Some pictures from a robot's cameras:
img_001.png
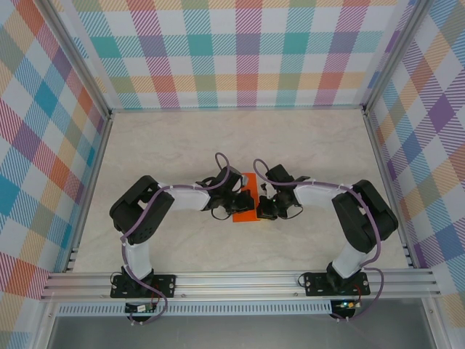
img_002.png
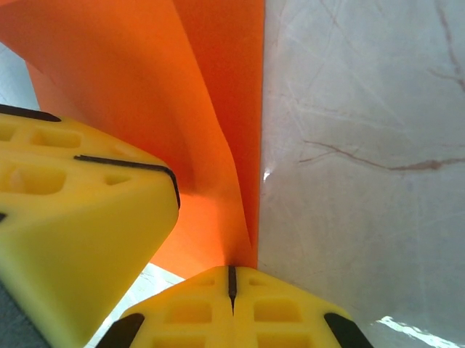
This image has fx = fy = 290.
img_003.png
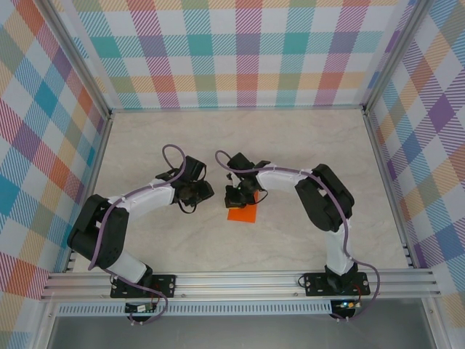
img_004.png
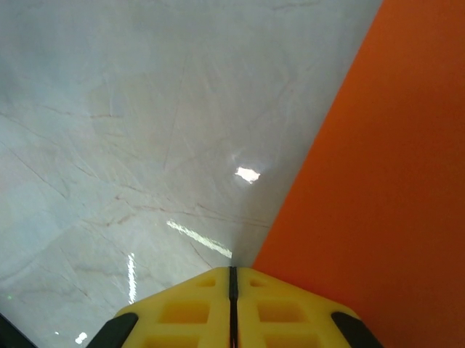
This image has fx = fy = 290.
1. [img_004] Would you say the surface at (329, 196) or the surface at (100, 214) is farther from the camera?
the surface at (100, 214)
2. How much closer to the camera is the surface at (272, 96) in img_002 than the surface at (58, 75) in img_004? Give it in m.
0.036 m
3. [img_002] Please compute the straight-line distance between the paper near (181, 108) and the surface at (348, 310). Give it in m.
0.070 m
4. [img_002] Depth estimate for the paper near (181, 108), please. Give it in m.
0.075 m
